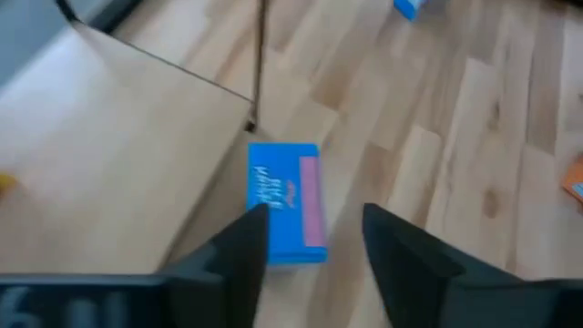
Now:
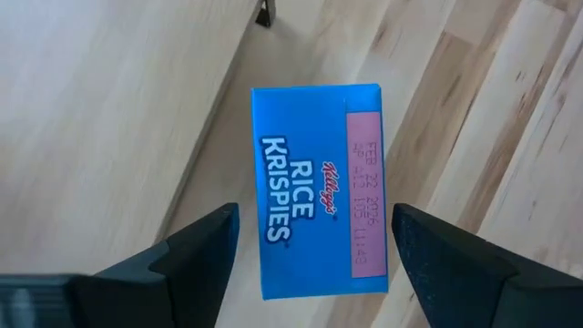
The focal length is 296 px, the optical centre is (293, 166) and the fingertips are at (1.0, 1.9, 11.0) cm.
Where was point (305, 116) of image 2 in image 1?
[278, 157]
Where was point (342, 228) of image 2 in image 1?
[298, 216]
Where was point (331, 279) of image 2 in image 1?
[293, 247]
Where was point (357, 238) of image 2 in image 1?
[308, 223]
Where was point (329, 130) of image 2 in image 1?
[290, 164]
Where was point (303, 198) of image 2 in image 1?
[275, 198]
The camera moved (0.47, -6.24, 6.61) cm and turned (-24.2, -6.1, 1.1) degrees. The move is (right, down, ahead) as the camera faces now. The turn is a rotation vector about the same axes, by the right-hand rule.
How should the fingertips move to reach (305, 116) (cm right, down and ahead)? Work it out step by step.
Match in image 1: (278, 157)
Lens distortion: small
Corrected for the turn = (278, 157) rotated by (24.2, 6.1, -1.1) degrees = (309, 22)
Disparity in y = 22 - 116 = -94 px
Pixels from centre = 22 - 166 = -144 px
Depth = (focal length * move down - pixels from centre * move ahead) / disparity = (296 * (-6.24) - (-144) * 6.61) / (-94) = (-1847.04 - (-951.84)) / (-94) = -895.2 / (-94) = 9.5 cm
Right of the camera = (x - centre x) * depth / focal length = (305 - 293) * 9.5 / 296 = 0.4 cm
Down from the camera = (y - centre y) * depth / focal length = (116 - 166) * 9.5 / 296 = -1.6 cm
From the fingertips = (right, down, depth) - fingertips = (0.4, -1.6, 9.5) - (1.0, 1.9, 11.0) = (-0.6, -3.5, -1.5) cm
Between the fingers? no
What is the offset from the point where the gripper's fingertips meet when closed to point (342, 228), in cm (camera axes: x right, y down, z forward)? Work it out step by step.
Match in image 1: (298, 216)
Lens distortion: small
Corrected for the turn = (298, 216) rotated by (24.2, 6.1, -1.1) degrees = (330, 88)
Disparity in y = 88 - 228 = -140 px
Pixels from centre = 88 - 166 = -78 px
Depth = (focal length * move down - pixels from centre * move ahead) / disparity = (296 * (-6.24) - (-78) * 6.61) / (-140) = (-1847.04 - (-515.58)) / (-140) = -1331.46 / (-140) = 9.5 cm
Right of the camera = (x - centre x) * depth / focal length = (342 - 293) * 9.5 / 296 = 1.6 cm
Down from the camera = (y - centre y) * depth / focal length = (228 - 166) * 9.5 / 296 = 2.0 cm
From the fingertips = (right, down, depth) - fingertips = (1.6, 2.0, 9.5) - (1.0, 1.9, 11.0) = (0.6, 0.1, -1.5) cm
Between the fingers? yes
